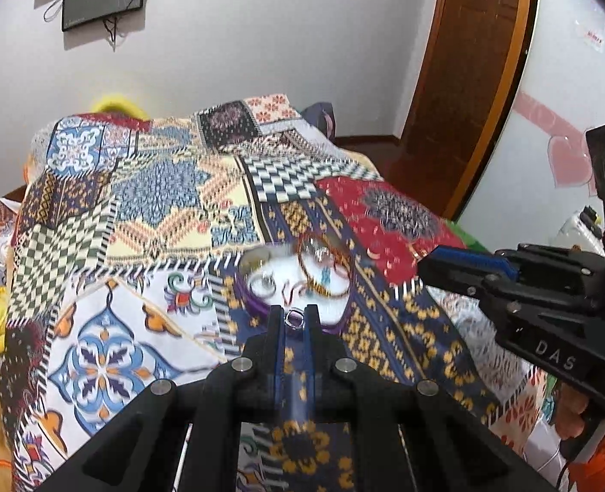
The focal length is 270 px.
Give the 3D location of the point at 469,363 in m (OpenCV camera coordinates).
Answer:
(0.147, 0.101, 0.181)

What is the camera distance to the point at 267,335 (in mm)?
94

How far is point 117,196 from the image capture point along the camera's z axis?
0.266 meters

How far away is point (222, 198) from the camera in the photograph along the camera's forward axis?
0.295 meters

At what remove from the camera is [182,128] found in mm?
611

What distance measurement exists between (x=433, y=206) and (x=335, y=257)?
158.2 centimetres

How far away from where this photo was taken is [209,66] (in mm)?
1043

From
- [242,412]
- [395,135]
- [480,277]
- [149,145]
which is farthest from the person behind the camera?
[395,135]

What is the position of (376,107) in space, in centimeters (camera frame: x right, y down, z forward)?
(57.6, -105.9, 178.0)

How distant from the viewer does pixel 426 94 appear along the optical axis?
1.600m

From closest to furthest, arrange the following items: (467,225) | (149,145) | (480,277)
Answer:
(480,277) → (149,145) → (467,225)

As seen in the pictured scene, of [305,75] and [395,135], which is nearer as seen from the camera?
[305,75]

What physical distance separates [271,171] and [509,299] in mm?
321

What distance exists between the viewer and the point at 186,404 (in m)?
0.060

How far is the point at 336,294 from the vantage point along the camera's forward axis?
0.659 ft

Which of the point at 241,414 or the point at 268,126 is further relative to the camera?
the point at 268,126

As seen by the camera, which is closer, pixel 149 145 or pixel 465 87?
pixel 149 145

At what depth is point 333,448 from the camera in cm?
13.7

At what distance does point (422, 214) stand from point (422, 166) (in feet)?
5.907

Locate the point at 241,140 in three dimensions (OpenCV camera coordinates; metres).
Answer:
(-0.146, -0.256, 0.594)

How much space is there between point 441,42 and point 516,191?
1335 mm

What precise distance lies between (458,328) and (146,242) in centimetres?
31.3

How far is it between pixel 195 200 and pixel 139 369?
19.8 cm
